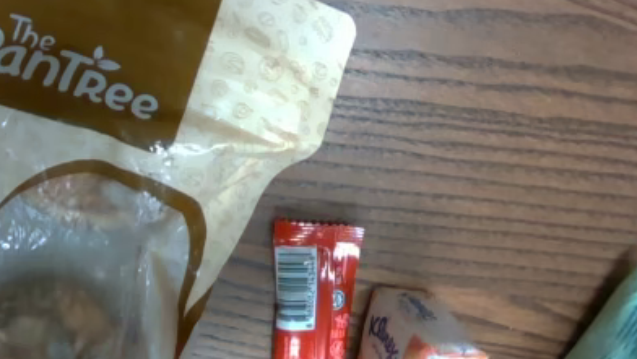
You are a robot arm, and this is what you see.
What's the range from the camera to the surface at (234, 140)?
16 cm.
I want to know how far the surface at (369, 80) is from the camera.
20 cm.
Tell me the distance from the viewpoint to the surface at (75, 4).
15 cm.
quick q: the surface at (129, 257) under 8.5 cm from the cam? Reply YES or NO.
NO.
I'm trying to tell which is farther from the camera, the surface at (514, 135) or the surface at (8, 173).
The surface at (514, 135).
